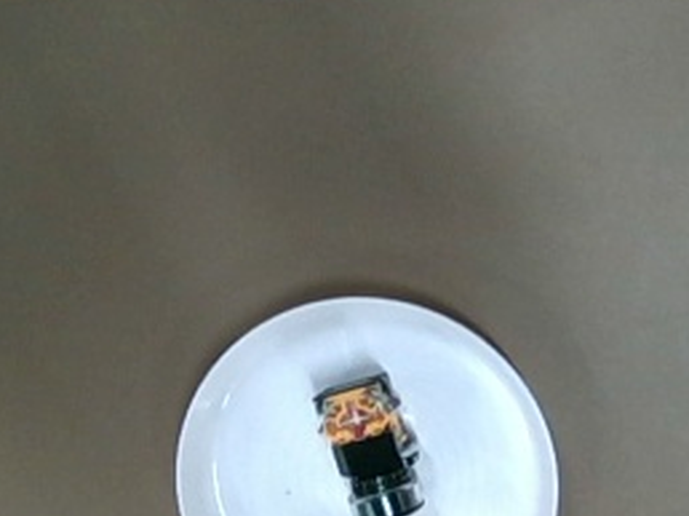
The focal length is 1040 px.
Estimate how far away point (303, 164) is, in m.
0.483
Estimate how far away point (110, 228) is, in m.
0.493
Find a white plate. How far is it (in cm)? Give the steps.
Pixel: (263, 493)
Endpoints: (177, 481), (556, 481)
Apparent span = 556 - 177 = 379 px
Real span ≈ 18.4 cm
Distance from the camera = focal length × real span / apparent span = 1040 × 18.4 / 379 = 50.5 cm
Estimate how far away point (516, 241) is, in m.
0.487
